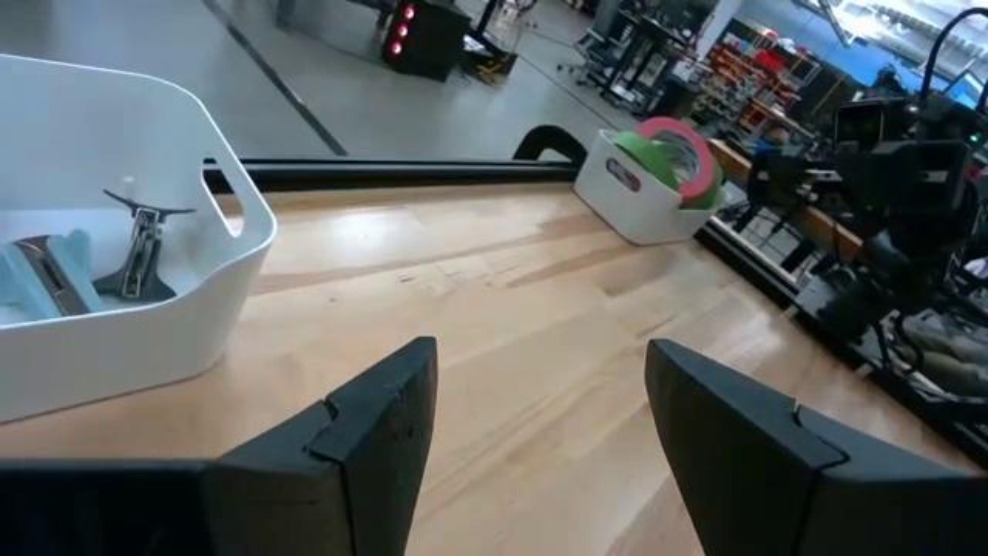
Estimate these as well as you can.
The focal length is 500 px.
In the pointing direction, the distance still to close between the jaws and the staple removers at <144, 249> is 5.9 inches.
The horizontal offset in the image from the tool tip to the staple removers at <144, 249> is 7.6 inches left.
